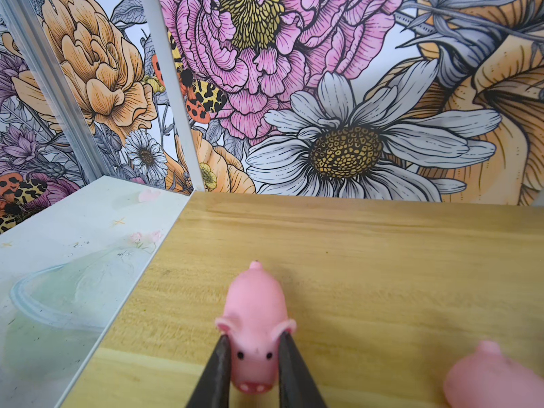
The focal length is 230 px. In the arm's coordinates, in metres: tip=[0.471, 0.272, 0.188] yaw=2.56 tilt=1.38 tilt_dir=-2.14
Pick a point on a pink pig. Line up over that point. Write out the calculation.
Pink pig: at (255, 369)
Spot straight below the gripper: (251, 346)
Gap right in the picture ≈ 0.002 m
Gap up in the picture ≈ -0.012 m
Picture right, in the arm's axes = (cos(yaw), sin(yaw)) = (cos(2.56), sin(2.56)) = (-0.836, 0.549)
Picture up, in the arm's axes = (-sin(yaw), cos(yaw)) = (-0.549, -0.836)
Move = gap right · picture right + gap up · picture up = 0.002 · (-0.836, 0.549) + (-0.012) · (-0.549, -0.836) = (0.005, 0.011) m
Goal = tip + move = (0.471, 0.272) + (0.005, 0.011) = (0.476, 0.283) m
Length of the move = √(0.005² + 0.011²) = 0.012 m
Lined up before moving (within 0.02 m)? 0.012 < 0.02, so yes
